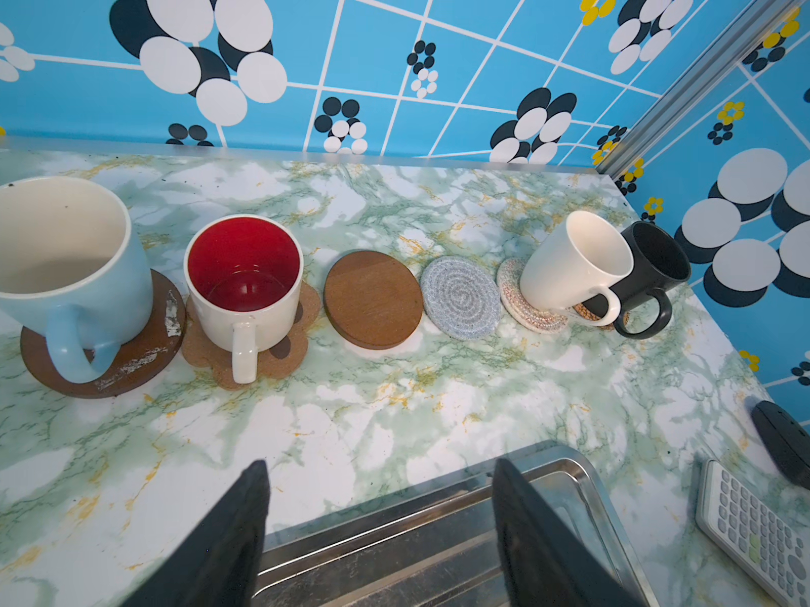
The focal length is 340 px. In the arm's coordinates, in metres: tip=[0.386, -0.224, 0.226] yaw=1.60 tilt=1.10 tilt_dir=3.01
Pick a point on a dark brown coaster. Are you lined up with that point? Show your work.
Dark brown coaster: pixel (373, 294)
Going straight down, the gripper lands at: (292, 516)
Error right in the image ≈ 0.061 m
Error up in the image ≈ 0.192 m
Image right, in the arm's axes = (cos(yaw), sin(yaw)) = (cos(1.60), sin(1.60)) = (-0.029, 1.000)
Image up, in the arm's axes = (-sin(yaw), cos(yaw)) = (-1.000, -0.029)
Move = error right × image right + error up × image up = 0.061 × (-0.029, 1.000) + 0.192 × (-1.000, -0.029) = (-0.194, 0.055) m
Target = tip + move = (0.386, -0.224) + (-0.194, 0.055) = (0.192, -0.169) m
Length of the move = √((-0.194)² + 0.055²) = 0.202 m
Lined up (within 0.02 m)? 0.202 ≥ 0.02, so no
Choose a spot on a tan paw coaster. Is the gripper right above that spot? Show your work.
Tan paw coaster: pixel (278, 361)
Going straight down, the gripper lands at: (292, 516)
Error right in the image ≈ -0.028 m
Error up in the image ≈ 0.114 m
Image right, in the arm's axes = (cos(yaw), sin(yaw)) = (cos(1.60), sin(1.60)) = (-0.029, 1.000)
Image up, in the arm's axes = (-sin(yaw), cos(yaw)) = (-1.000, -0.029)
Move = error right × image right + error up × image up = -0.028 × (-0.029, 1.000) + 0.114 × (-1.000, -0.029) = (-0.113, -0.031) m
Target = tip + move = (0.386, -0.224) + (-0.113, -0.031) = (0.273, -0.255) m
Length of the move = √((-0.113)² + (-0.031)²) = 0.117 m
Lined up (within 0.02 m)? 0.117 ≥ 0.02, so no
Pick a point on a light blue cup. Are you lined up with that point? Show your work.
Light blue cup: pixel (42, 245)
Going straight down, the gripper lands at: (292, 516)
Error right in the image ≈ -0.198 m
Error up in the image ≈ 0.144 m
Image right, in the arm's axes = (cos(yaw), sin(yaw)) = (cos(1.60), sin(1.60)) = (-0.029, 1.000)
Image up, in the arm's axes = (-sin(yaw), cos(yaw)) = (-1.000, -0.029)
Move = error right × image right + error up × image up = -0.198 × (-0.029, 1.000) + 0.144 × (-1.000, -0.029) = (-0.138, -0.202) m
Target = tip + move = (0.386, -0.224) + (-0.138, -0.202) = (0.248, -0.426) m
Length of the move = √((-0.138)² + (-0.202)²) = 0.245 m
Lined up (within 0.02 m)? 0.245 ≥ 0.02, so no
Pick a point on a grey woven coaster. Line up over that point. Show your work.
Grey woven coaster: pixel (460, 294)
Going straight down, the gripper lands at: (292, 516)
Error right in the image ≈ 0.170 m
Error up in the image ≈ 0.212 m
Image right, in the arm's axes = (cos(yaw), sin(yaw)) = (cos(1.60), sin(1.60)) = (-0.029, 1.000)
Image up, in the arm's axes = (-sin(yaw), cos(yaw)) = (-1.000, -0.029)
Move = error right × image right + error up × image up = 0.170 × (-0.029, 1.000) + 0.212 × (-1.000, -0.029) = (-0.217, 0.164) m
Target = tip + move = (0.386, -0.224) + (-0.217, 0.164) = (0.169, -0.060) m
Length of the move = √((-0.217)² + 0.164²) = 0.272 m
Lined up already (within 0.02 m)? 0.272 ≥ 0.02, so no
